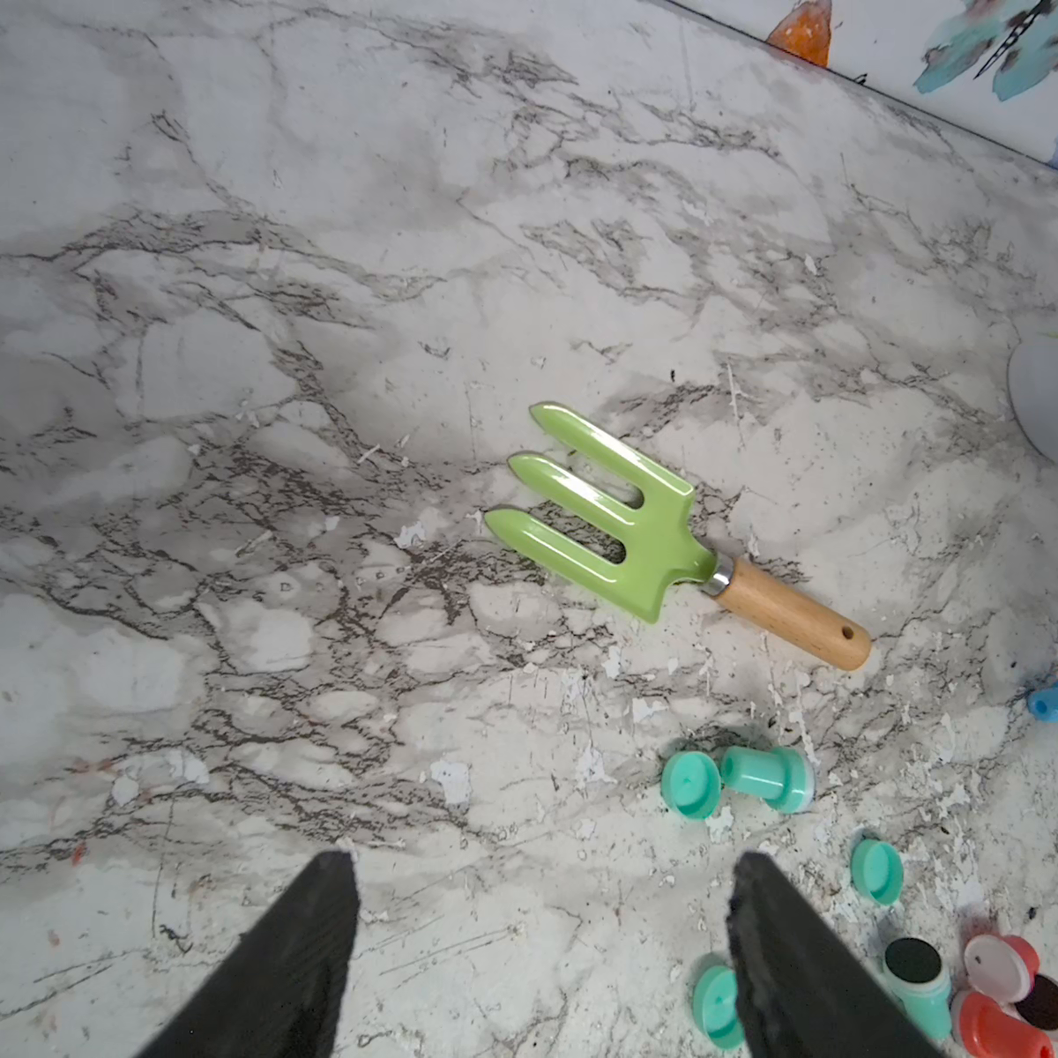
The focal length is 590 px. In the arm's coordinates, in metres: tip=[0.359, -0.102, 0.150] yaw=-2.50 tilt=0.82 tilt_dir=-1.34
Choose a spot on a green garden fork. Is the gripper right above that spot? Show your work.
Green garden fork: pixel (665, 560)
Spot straight below the gripper: (388, 783)
Error right in the picture ~ 0.120 m
Error up in the picture ~ 0.087 m
Picture right, in the arm's axes = (cos(yaw), sin(yaw)) = (cos(-2.50), sin(-2.50)) = (-0.801, -0.598)
Picture up, in the arm's axes = (-sin(yaw), cos(yaw)) = (0.598, -0.801)
Move = error right * picture right + error up * picture up = 0.120 * (-0.801, -0.598) + 0.087 * (0.598, -0.801) = (-0.044, -0.141) m
Goal = tip + move = (0.359, -0.102) + (-0.044, -0.141) = (0.315, -0.243) m
Length of the move = sqrt((-0.044)**2 + (-0.141)**2) = 0.148 m
Lined up (within 0.02 m)? 0.148 >= 0.02, so no
